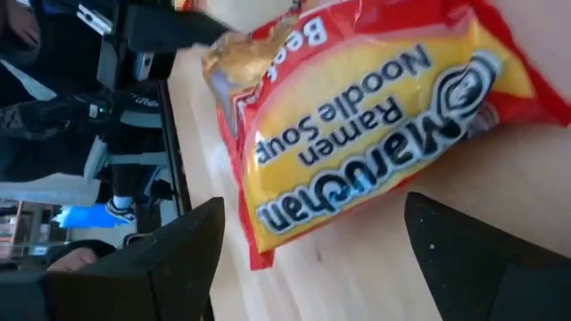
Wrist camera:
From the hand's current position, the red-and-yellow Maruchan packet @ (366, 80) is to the right.
